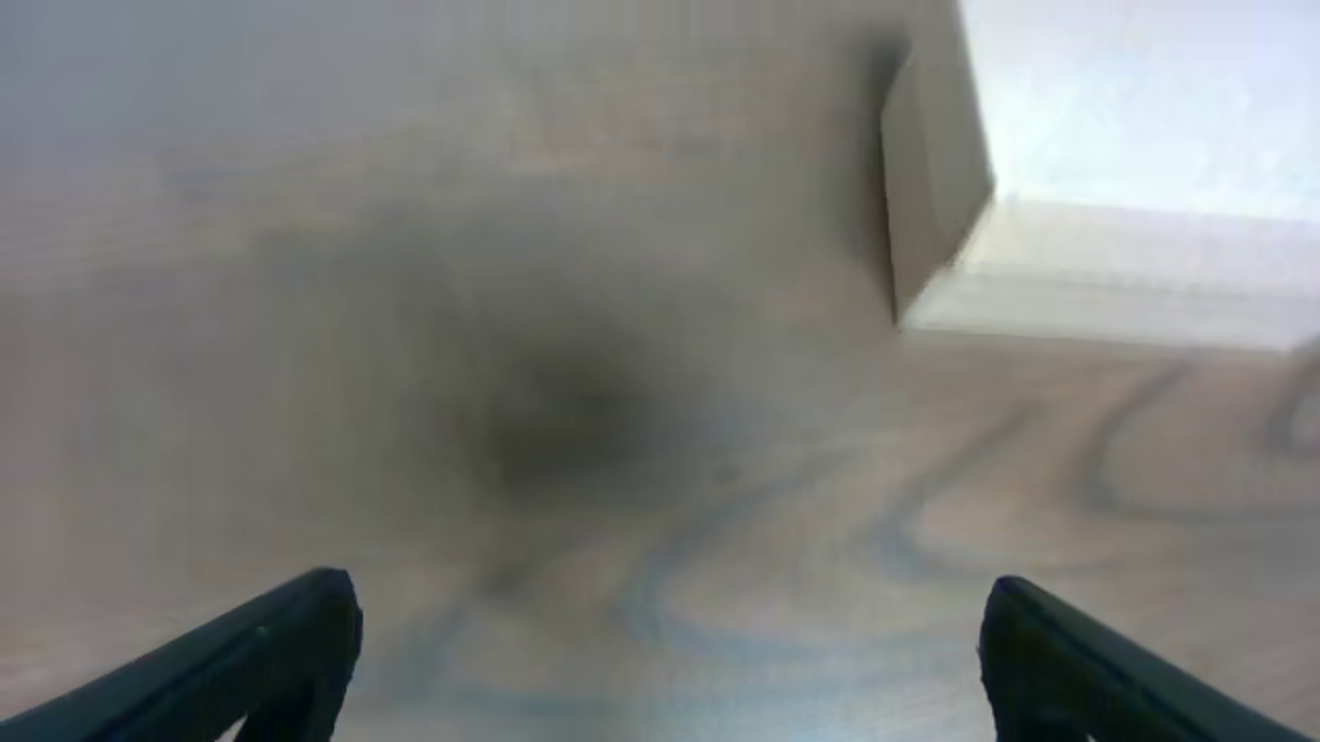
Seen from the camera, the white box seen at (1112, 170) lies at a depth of 226 millimeters.
